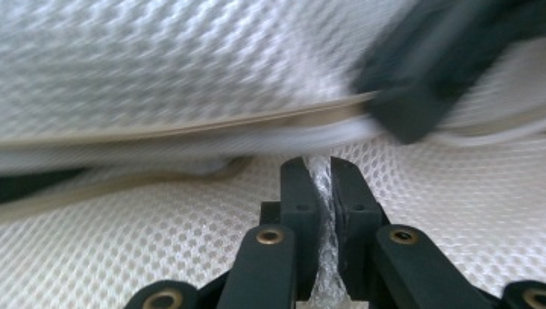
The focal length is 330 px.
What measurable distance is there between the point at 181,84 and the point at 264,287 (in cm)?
5.4

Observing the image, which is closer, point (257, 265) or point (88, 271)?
point (257, 265)

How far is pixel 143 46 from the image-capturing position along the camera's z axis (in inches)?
3.20

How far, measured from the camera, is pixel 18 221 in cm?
10.6

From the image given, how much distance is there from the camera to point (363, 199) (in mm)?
83

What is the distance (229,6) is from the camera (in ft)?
0.27

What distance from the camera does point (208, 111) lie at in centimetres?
8.9

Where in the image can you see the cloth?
[323, 202]

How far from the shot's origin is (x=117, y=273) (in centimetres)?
9.7

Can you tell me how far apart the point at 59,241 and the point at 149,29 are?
72 millimetres

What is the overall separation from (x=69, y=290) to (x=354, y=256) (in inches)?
3.21

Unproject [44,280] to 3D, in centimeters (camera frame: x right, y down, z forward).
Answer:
(-6.7, 3.7, 9.6)

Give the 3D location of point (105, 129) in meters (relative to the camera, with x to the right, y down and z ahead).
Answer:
(-0.044, -0.006, 0.087)

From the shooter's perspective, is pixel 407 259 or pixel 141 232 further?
pixel 141 232

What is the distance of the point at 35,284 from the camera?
9.6 centimetres

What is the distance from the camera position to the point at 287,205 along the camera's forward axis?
8.2 cm
